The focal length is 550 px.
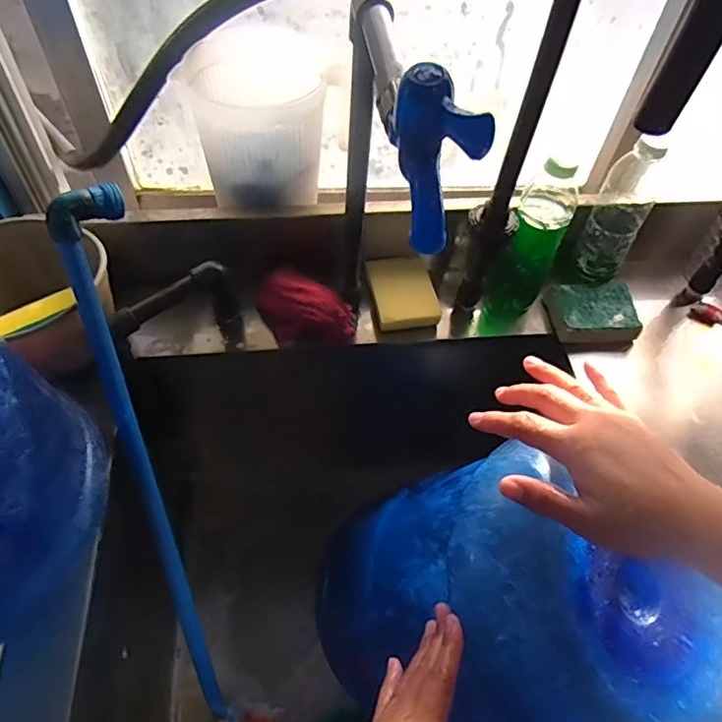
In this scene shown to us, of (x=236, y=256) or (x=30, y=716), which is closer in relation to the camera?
(x=30, y=716)

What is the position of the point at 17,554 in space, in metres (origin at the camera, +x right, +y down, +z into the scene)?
(-0.252, 0.142, 0.403)

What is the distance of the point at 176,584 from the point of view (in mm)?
642

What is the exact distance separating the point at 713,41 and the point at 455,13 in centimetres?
43.6

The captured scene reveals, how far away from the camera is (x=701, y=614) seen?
0.405 meters

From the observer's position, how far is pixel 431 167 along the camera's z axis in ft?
0.941

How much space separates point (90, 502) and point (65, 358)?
178 mm

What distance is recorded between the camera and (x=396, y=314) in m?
0.664

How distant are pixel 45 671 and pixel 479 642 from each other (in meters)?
0.353

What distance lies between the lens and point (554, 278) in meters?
0.752

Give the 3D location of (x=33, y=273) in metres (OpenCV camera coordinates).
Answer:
(-0.396, -0.105, 0.666)

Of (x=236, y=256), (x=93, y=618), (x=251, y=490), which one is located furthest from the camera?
(x=251, y=490)

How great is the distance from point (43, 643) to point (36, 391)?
8.19 inches

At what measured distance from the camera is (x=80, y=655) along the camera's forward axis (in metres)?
0.470

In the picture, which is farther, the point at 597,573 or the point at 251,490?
the point at 251,490

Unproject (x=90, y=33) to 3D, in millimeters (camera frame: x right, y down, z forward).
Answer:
(-292, -354, 596)

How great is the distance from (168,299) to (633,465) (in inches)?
18.38

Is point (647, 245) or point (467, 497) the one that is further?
point (647, 245)

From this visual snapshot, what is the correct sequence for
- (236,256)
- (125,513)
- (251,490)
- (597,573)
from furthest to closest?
1. (251,490)
2. (236,256)
3. (125,513)
4. (597,573)

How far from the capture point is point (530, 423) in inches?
14.23

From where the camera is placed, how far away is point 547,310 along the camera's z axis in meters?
0.703

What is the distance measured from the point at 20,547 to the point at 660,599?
1.542 ft

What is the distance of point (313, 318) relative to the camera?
2.082 feet
